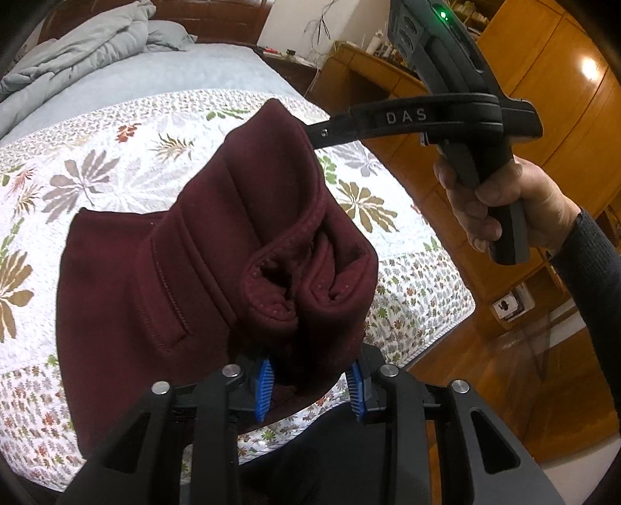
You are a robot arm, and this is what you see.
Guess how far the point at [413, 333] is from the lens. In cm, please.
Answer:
30.3 cm.
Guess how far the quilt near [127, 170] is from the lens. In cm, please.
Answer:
28.1 cm.
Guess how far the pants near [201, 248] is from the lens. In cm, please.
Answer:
12.4 cm.
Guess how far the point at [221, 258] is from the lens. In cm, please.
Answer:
12.0 cm.
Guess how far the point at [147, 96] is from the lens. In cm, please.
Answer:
43.8 cm.
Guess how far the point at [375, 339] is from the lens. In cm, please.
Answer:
27.1 cm.
